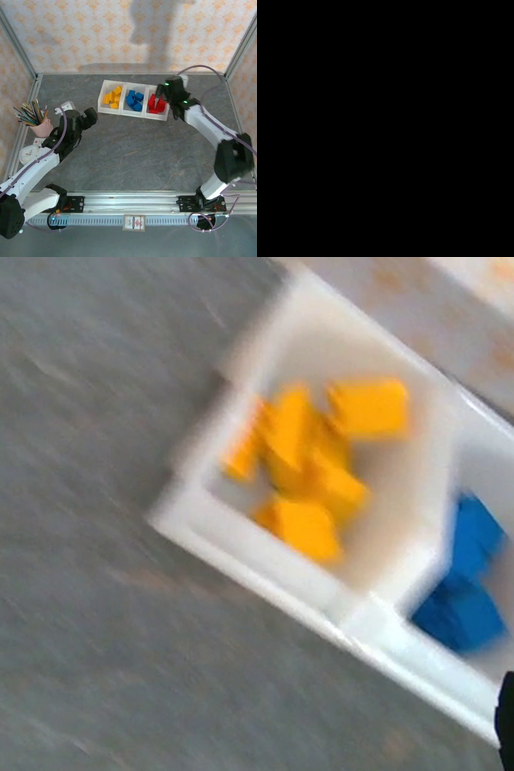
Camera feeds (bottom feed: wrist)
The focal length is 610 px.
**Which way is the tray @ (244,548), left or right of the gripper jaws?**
right

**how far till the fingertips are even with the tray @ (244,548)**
184 mm

